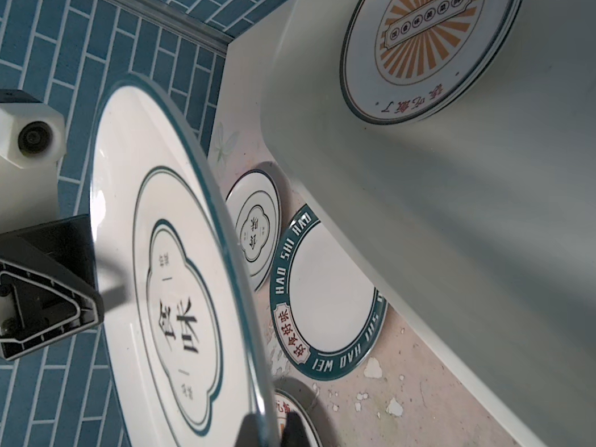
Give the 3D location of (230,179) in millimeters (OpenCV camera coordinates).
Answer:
(-118, -70, 656)

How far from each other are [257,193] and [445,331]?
1.248 feet

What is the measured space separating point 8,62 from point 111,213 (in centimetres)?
62.3

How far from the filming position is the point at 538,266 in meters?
0.27

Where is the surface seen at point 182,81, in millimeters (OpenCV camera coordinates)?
(-243, -276, 775)

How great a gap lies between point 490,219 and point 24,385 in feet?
2.47

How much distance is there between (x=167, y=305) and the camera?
15.6 cm

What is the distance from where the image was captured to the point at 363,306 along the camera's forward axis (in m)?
0.38

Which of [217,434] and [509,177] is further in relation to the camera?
[509,177]

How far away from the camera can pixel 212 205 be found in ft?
0.28

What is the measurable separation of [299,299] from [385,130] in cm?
19.9

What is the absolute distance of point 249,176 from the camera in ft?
1.88

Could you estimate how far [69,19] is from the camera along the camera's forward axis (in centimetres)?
64.4

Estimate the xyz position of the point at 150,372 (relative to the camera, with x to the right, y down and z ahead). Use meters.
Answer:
(-0.071, 0.066, 0.180)

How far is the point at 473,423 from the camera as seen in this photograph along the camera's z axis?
29.0 centimetres

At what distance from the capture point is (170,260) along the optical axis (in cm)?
14.5

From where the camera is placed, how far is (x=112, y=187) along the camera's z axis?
172mm

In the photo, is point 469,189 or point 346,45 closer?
point 469,189

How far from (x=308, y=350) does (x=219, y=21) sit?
2.076ft

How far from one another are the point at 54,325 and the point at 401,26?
0.37m

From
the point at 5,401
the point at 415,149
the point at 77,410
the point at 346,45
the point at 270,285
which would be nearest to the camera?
the point at 415,149

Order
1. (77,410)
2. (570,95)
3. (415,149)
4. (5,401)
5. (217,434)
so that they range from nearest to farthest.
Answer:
1. (217,434)
2. (570,95)
3. (415,149)
4. (5,401)
5. (77,410)

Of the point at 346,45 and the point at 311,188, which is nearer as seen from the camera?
the point at 311,188
